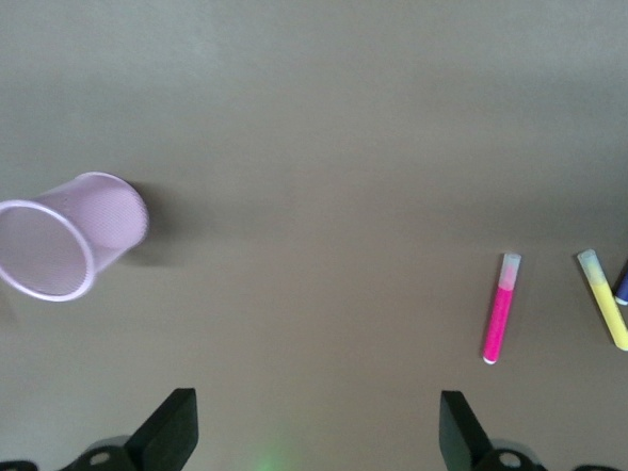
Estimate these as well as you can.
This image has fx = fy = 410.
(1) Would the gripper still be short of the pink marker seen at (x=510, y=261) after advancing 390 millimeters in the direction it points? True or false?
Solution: false
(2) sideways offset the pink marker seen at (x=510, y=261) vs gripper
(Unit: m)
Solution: About 0.175 meters to the right.
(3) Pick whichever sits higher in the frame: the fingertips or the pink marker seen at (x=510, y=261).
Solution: In the frame, the pink marker seen at (x=510, y=261) appears higher than the fingertips.
